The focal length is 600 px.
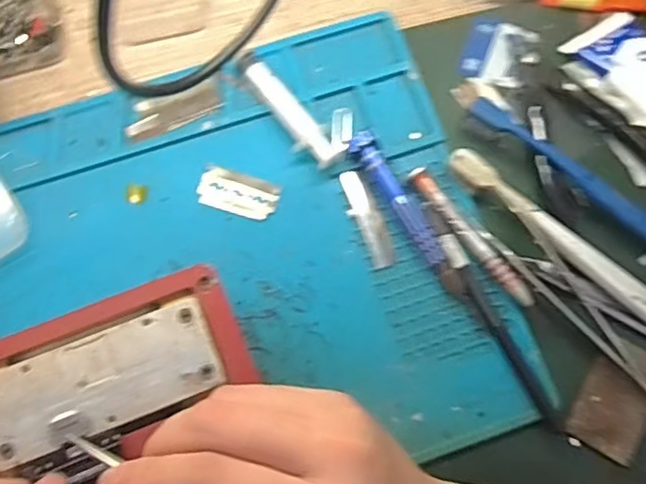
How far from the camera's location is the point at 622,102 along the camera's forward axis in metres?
0.37

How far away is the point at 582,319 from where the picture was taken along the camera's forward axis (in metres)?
0.34

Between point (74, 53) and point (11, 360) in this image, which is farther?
point (74, 53)

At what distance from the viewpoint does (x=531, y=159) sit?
368 millimetres

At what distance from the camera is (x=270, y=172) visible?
0.34 metres

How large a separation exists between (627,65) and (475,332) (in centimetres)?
17.9

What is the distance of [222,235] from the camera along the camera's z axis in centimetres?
33.0

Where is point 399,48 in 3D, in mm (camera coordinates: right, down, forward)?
(43, -114, 373)

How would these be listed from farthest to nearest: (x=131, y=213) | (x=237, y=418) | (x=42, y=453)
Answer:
1. (x=131, y=213)
2. (x=42, y=453)
3. (x=237, y=418)

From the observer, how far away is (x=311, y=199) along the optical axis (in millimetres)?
342

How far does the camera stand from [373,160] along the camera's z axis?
34.1 cm

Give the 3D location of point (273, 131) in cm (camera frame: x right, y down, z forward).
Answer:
(-3.0, -6.2, 34.5)

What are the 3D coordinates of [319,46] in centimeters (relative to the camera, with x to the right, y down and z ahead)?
(-0.4, -11.5, 36.6)

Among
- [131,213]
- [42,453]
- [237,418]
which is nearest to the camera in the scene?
[237,418]

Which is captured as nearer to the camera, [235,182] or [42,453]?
[42,453]

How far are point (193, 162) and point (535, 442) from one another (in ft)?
0.78

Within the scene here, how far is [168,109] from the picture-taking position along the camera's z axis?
34.5 centimetres

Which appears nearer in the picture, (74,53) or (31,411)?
(31,411)

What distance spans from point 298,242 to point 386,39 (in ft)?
0.44

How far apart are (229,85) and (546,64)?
18.9 cm

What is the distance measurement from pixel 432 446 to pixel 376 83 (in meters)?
0.20

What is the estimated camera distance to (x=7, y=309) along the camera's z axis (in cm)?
29.8

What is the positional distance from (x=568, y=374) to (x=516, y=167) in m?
0.12
